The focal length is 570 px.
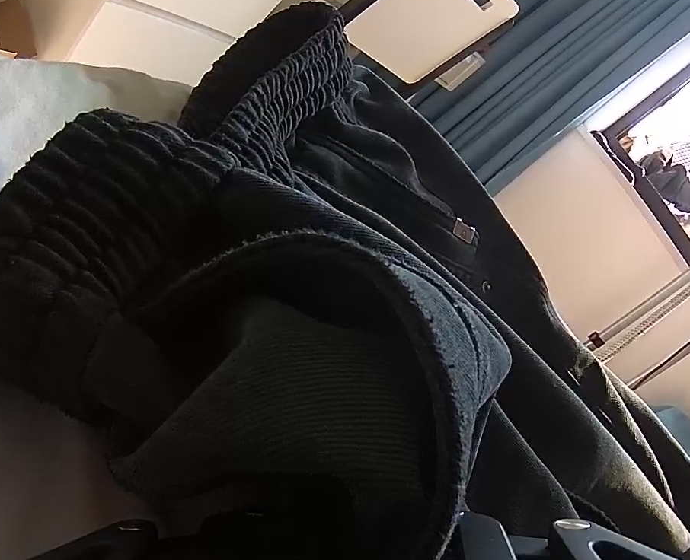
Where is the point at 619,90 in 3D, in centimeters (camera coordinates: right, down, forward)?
(82.9, -60.4, 154.1)

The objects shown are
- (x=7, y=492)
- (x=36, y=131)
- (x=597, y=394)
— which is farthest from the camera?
(x=597, y=394)

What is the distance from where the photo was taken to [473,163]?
5.730 ft

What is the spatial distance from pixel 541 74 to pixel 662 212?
56.3 cm

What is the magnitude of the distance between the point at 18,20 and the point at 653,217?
175.9 centimetres

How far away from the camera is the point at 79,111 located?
0.22 m

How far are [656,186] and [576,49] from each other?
1.740 ft

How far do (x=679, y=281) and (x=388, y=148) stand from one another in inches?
47.13

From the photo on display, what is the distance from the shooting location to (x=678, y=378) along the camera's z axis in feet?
4.94

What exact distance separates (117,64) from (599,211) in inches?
54.73

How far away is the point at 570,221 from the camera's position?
1.68 m

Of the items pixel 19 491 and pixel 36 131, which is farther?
pixel 36 131

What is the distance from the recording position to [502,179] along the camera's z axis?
172.2 centimetres

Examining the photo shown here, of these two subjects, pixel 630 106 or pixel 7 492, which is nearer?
pixel 7 492

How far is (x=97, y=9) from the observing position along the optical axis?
85.5cm

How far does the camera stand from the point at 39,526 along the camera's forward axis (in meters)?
0.14

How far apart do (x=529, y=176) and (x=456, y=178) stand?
1.46m

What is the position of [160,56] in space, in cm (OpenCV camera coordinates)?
(-35.9, -44.9, 102.8)

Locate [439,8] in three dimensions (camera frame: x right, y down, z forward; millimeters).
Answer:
(202, -601, 1145)

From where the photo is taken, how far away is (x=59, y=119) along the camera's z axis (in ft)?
0.67

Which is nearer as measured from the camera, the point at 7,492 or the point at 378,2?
the point at 7,492

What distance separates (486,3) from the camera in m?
1.16

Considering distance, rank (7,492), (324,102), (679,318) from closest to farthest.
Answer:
(7,492), (324,102), (679,318)
